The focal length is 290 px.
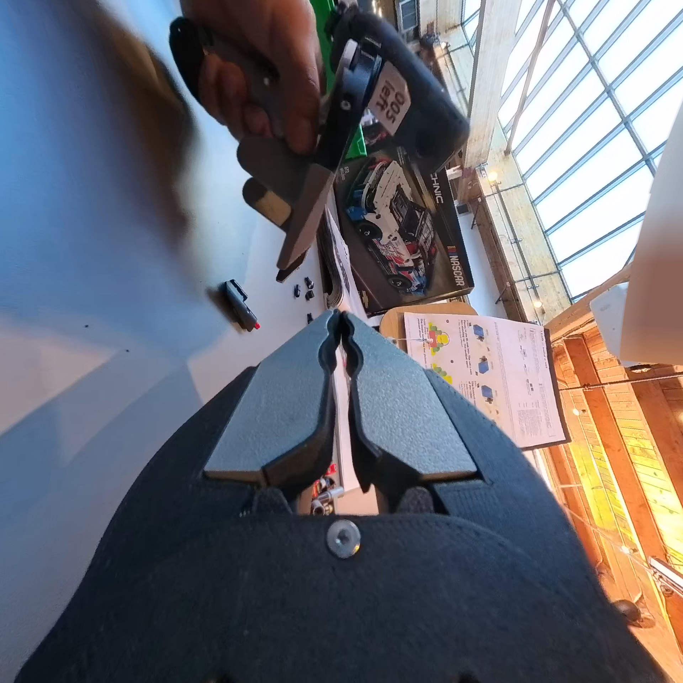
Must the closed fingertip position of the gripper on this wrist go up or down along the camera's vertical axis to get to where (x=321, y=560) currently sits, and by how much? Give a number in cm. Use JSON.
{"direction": "down", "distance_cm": 5.0}

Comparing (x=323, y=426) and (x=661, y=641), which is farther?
(x=661, y=641)

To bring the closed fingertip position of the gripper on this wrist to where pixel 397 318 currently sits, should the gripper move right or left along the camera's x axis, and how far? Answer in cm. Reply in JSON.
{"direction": "right", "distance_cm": 11.7}

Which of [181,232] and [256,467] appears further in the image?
[181,232]

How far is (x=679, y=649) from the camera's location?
365.4 centimetres

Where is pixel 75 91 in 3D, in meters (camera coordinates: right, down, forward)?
(-0.117, -0.109, 0.126)

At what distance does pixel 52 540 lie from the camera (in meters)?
0.088

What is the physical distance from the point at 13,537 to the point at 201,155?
0.228m

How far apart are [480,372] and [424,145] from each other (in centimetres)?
49.5

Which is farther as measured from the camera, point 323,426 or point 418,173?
point 418,173

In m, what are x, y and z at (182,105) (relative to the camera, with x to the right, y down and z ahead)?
(-0.110, -0.163, 0.198)

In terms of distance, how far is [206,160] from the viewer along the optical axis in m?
0.212

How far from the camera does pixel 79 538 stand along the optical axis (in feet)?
0.310

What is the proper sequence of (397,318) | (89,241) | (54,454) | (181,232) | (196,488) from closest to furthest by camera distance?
1. (196,488)
2. (54,454)
3. (89,241)
4. (181,232)
5. (397,318)

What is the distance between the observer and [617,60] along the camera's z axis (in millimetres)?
4651

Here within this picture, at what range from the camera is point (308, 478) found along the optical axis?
0.072 metres

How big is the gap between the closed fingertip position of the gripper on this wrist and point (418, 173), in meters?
0.664

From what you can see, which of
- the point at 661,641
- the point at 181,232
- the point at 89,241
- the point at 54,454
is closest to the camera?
the point at 54,454

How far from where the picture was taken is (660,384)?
11.327 feet

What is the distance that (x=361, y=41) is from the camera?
179 mm

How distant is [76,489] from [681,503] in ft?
17.525

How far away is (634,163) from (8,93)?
750.4 cm

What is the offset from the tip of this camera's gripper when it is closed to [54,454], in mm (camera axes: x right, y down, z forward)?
(-93, 51, -60)

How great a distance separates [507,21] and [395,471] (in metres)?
7.289

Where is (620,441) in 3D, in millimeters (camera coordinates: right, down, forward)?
(4309, 1541, 4424)

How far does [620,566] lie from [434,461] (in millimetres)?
7478

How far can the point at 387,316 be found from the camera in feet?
1.928
